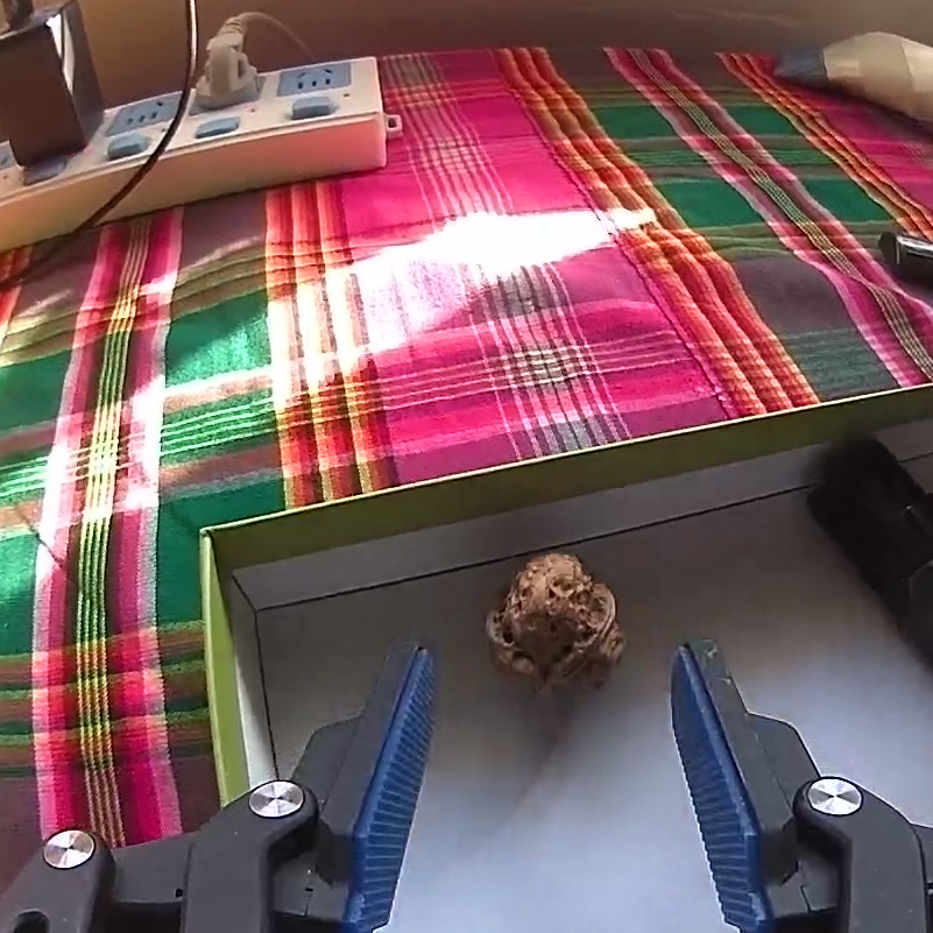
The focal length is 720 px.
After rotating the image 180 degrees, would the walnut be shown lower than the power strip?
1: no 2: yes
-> 1
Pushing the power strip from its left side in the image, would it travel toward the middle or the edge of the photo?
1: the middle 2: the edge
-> 1
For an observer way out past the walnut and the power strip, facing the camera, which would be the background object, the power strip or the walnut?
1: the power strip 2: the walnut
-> 2
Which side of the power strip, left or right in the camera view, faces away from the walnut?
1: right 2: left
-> 2
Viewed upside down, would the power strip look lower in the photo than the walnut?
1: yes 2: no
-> 1
